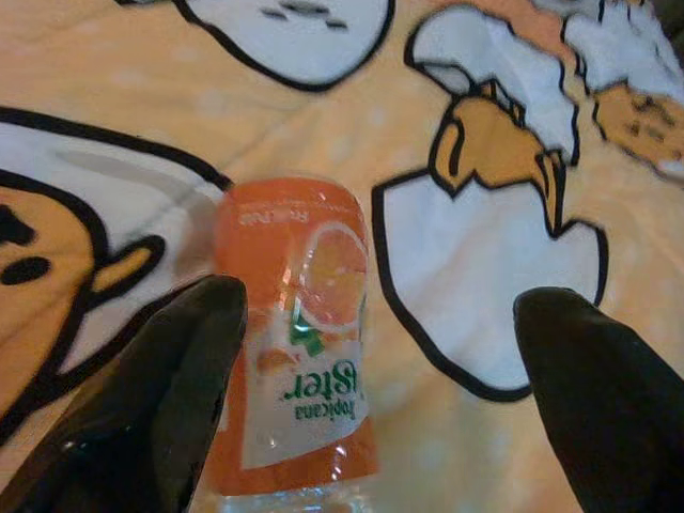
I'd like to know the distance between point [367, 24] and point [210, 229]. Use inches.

6.5 in

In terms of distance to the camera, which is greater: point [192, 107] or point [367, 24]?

point [367, 24]

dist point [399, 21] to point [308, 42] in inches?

2.8 in

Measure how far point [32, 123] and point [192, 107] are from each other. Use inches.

2.2 in

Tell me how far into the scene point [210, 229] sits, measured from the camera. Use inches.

6.2 in

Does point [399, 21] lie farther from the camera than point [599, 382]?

yes

